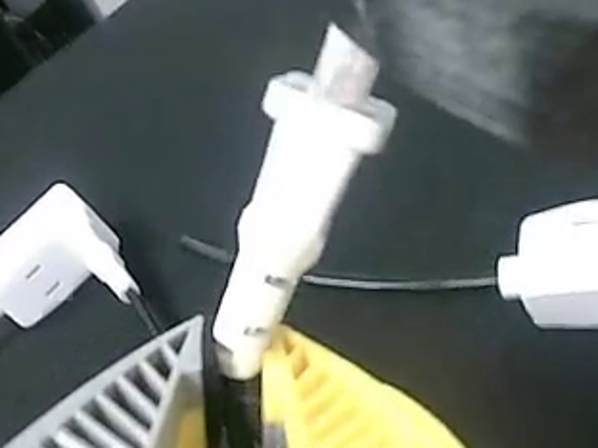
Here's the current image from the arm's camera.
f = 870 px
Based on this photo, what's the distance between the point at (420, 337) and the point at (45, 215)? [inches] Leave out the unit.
5.7
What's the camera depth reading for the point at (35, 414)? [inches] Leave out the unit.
11.6
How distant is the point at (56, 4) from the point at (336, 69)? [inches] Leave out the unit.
63.3
